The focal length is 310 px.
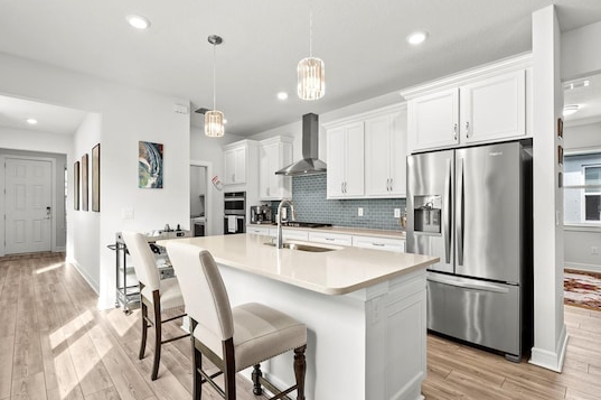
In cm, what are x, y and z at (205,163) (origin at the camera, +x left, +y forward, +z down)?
(181, 580, -69)

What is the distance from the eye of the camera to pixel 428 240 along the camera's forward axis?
117 inches

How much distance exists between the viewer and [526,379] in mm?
2254

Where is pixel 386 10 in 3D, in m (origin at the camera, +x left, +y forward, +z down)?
(-0.64, 2.45, -1.43)

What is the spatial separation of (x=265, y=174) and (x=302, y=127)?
44.8 inches

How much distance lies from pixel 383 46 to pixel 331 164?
5.89 feet

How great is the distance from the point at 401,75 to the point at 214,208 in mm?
3940

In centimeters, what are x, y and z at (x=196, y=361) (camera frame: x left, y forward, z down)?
(56, 161, 86)

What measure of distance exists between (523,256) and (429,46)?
6.54ft

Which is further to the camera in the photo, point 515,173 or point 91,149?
point 91,149

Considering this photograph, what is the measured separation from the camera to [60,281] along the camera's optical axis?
4.55 metres

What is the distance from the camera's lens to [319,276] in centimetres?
140

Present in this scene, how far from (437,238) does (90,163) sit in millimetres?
4663

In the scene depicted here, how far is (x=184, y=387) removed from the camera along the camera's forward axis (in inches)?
78.6

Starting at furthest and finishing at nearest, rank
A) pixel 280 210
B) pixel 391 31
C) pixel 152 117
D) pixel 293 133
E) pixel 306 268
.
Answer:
pixel 293 133, pixel 152 117, pixel 391 31, pixel 280 210, pixel 306 268

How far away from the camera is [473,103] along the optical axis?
290 cm

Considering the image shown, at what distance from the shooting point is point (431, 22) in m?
2.64

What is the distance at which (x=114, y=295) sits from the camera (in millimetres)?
3560

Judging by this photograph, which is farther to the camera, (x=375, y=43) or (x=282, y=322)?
(x=375, y=43)

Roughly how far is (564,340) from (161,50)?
444 centimetres

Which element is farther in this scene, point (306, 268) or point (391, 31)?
point (391, 31)

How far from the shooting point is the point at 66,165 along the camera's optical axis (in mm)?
6975

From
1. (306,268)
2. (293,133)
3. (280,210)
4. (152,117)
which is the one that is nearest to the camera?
(306,268)
